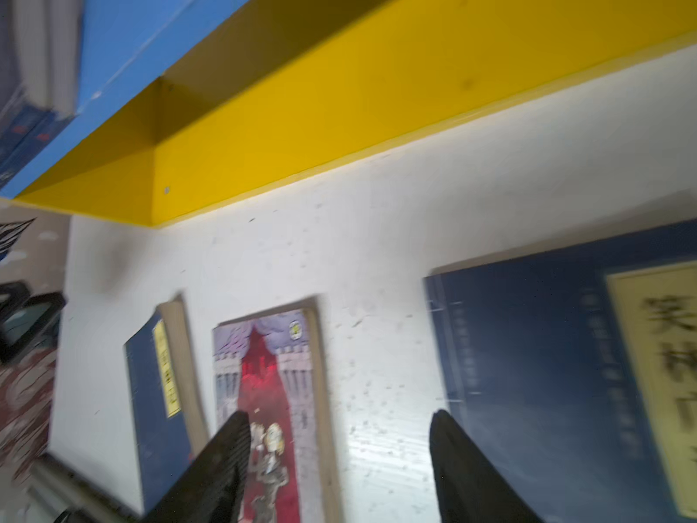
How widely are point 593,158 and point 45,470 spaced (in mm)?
806

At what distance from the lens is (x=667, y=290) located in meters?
0.127

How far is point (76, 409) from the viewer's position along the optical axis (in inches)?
17.64

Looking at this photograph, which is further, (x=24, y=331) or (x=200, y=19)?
(x=24, y=331)

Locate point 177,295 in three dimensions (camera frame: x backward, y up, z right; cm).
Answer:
(-33.8, -3.7, -20.0)

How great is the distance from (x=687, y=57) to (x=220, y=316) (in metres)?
0.360

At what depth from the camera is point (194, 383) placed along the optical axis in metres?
0.302

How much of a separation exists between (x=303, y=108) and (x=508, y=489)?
0.260 metres

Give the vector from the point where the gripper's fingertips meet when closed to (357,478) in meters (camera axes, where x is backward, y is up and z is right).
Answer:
(-0.111, -0.092, 0.010)

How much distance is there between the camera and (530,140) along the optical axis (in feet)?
0.568

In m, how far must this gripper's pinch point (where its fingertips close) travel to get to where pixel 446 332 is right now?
0.104

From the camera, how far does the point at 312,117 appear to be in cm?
24.3

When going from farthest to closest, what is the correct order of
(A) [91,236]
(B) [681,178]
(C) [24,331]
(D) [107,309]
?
(A) [91,236] → (D) [107,309] → (C) [24,331] → (B) [681,178]

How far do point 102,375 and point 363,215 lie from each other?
1.477 ft

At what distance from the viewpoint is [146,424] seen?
12.87 inches

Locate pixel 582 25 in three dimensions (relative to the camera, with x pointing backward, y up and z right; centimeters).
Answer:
(-15.5, 11.6, 12.2)

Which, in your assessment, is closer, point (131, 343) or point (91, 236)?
point (131, 343)

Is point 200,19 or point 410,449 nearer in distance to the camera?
point 200,19

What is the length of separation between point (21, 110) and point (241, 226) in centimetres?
16.4

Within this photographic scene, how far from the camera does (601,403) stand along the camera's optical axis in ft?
0.450

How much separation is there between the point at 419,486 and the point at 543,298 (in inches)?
5.15

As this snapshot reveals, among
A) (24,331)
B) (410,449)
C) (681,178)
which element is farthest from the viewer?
(24,331)

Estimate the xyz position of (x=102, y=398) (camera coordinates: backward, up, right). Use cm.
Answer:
(-40.6, -18.0, -34.7)

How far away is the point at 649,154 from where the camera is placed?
14.7 cm

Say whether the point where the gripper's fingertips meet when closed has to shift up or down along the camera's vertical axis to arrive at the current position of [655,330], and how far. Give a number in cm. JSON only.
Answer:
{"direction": "up", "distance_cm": 2.2}

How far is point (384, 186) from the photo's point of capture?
0.218m

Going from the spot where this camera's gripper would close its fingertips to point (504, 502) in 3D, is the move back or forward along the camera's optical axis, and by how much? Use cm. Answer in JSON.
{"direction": "back", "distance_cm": 3.3}
